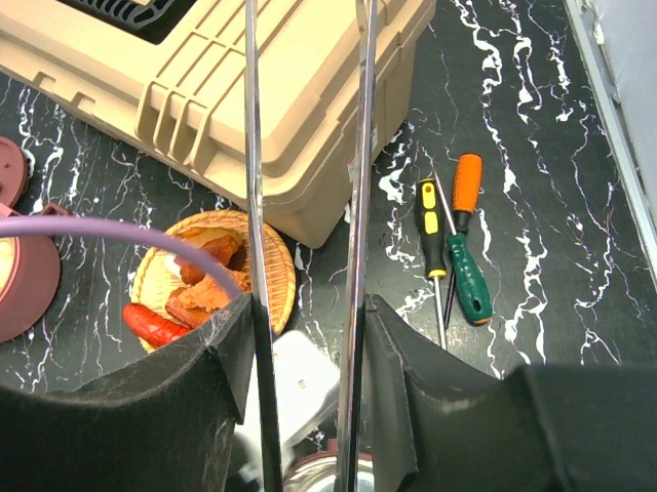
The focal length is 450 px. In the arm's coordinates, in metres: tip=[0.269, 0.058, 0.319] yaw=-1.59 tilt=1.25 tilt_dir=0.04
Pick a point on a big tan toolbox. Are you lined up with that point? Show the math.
Big tan toolbox: pixel (149, 81)
Going straight down, the gripper lands at: (374, 379)
Offset right in the image ≈ -0.130 m
Offset up in the image ≈ 0.184 m
Image right, in the arm's axes = (cos(yaw), sin(yaw)) = (cos(-1.59), sin(-1.59)) = (-0.019, -1.000)
Image up, in the arm's axes = (-sin(yaw), cos(yaw)) = (1.000, -0.019)
Move = offset right * image right + offset up * image up = -0.130 * (-0.019, -1.000) + 0.184 * (1.000, -0.019) = (0.186, 0.127) m
New position = tip + move = (0.269, 0.058) + (0.186, 0.127) = (0.455, 0.185) m
Distance to move = sqrt(0.186^2 + 0.127^2) = 0.225 m
Lined up (within 0.02 m)? 0.225 >= 0.02, so no
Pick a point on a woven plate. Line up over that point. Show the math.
Woven plate: pixel (155, 282)
Going straight down, the gripper lands at: (374, 379)
Offset right in the image ≈ -0.230 m
Offset up in the image ≈ 0.107 m
Image right, in the arm's axes = (cos(yaw), sin(yaw)) = (cos(-1.59), sin(-1.59)) = (-0.019, -1.000)
Image up, in the arm's axes = (-sin(yaw), cos(yaw)) = (1.000, -0.019)
Move = offset right * image right + offset up * image up = -0.230 * (-0.019, -1.000) + 0.107 * (1.000, -0.019) = (0.111, 0.228) m
New position = tip + move = (0.269, 0.058) + (0.111, 0.228) = (0.380, 0.286) m
Distance to move = sqrt(0.111^2 + 0.228^2) = 0.254 m
Lined up before moving (within 0.02 m)? 0.254 >= 0.02, so no
